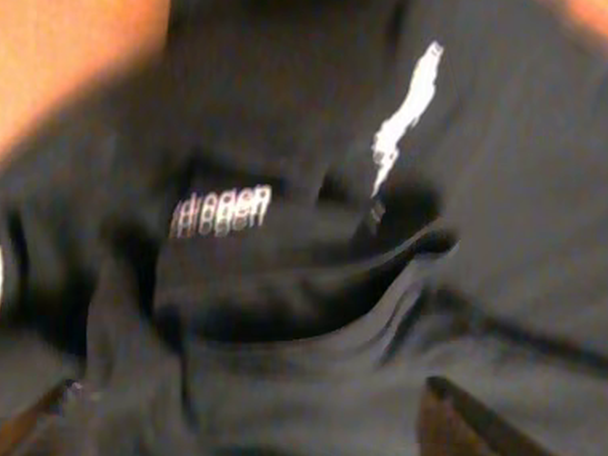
**Question:** Is the camera closer to pixel (x=71, y=152) than to pixel (x=496, y=103)?
**Answer:** Yep.

**Question:** Is the camera closer to pixel (x=477, y=92) than to pixel (x=32, y=93)?
**Answer:** Nope.

**Question:** What is the depth value of pixel (x=381, y=268)? Report lengths in mm.
**Answer:** 254mm.

**Question:** How far back from the lens is pixel (x=460, y=300)? Report lengths in mm.
**Answer:** 272mm.

**Question:** Pixel (x=511, y=224) is how far from the camera? Report lengths in mm.
**Answer:** 277mm.

